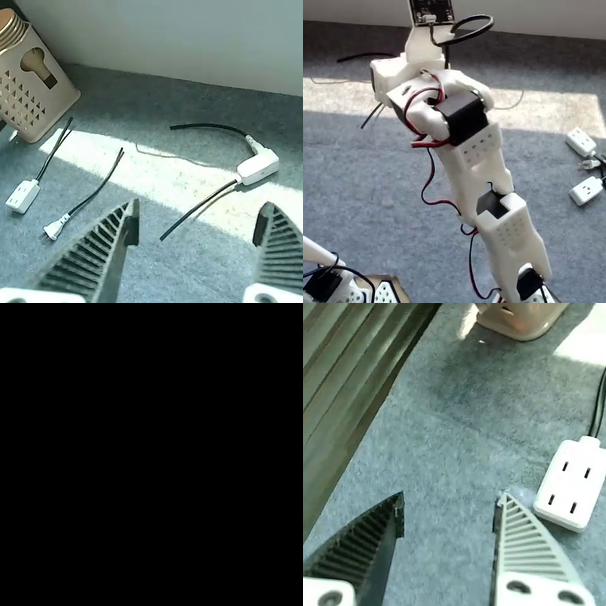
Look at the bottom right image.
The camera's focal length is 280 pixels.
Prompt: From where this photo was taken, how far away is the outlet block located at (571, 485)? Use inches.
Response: The outlet block located at (571, 485) sits 6.7 inches from the camera.

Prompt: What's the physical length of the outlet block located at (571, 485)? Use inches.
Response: Physically, the outlet block located at (571, 485) is about 2.3 inches in length.

